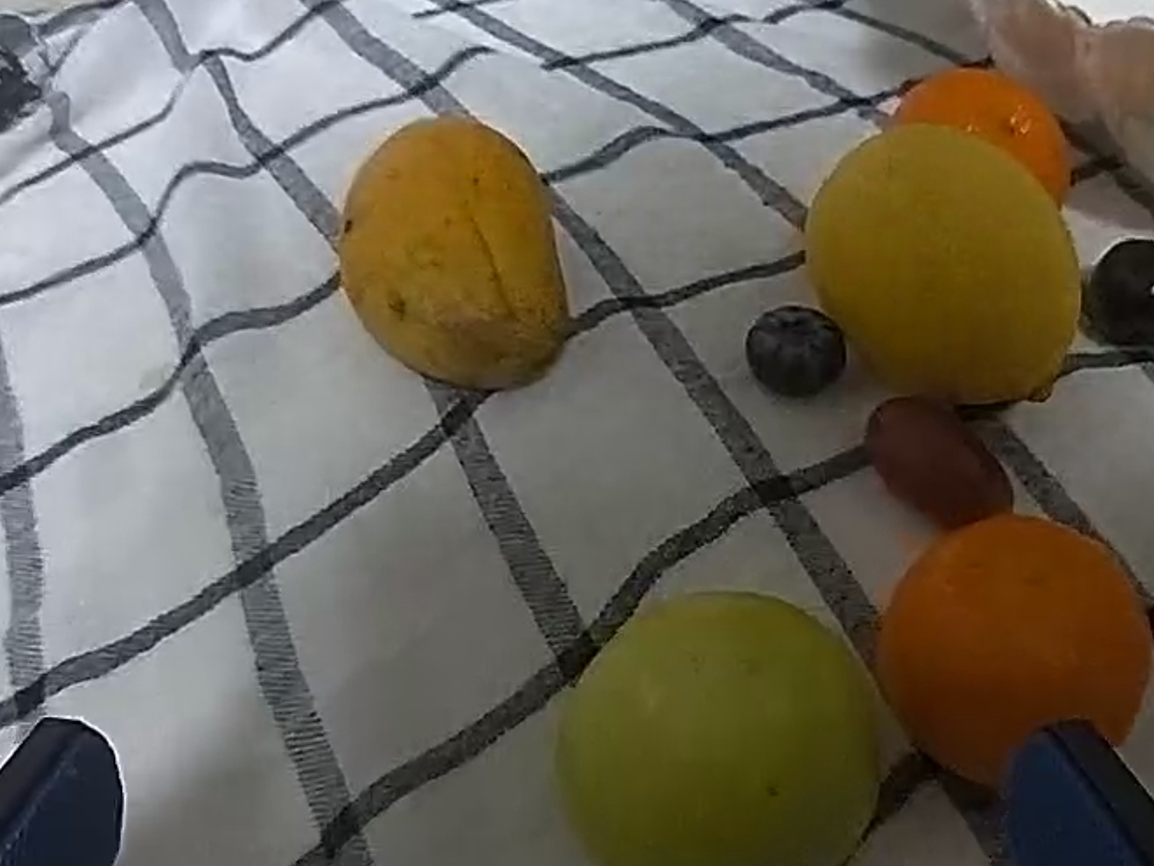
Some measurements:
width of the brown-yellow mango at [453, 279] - 4.7 cm
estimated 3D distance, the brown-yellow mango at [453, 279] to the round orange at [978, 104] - 13.3 cm
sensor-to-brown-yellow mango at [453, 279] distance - 22.1 cm
